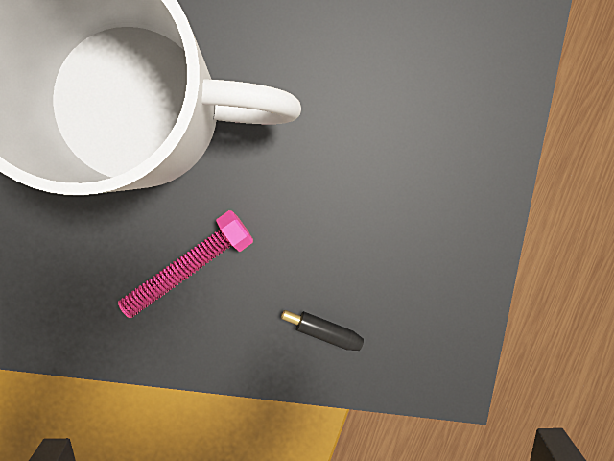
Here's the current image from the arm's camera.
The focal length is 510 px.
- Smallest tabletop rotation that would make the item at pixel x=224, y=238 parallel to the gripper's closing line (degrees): 34
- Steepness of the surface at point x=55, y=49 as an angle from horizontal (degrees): 90
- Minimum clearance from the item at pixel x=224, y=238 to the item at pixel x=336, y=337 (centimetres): 4.2
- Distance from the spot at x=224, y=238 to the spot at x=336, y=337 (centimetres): 8.3
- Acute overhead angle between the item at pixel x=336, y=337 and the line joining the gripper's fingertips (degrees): 24
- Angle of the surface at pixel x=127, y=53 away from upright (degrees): 90
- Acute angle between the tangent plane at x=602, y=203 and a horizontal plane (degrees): 0
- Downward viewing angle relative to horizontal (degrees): 82
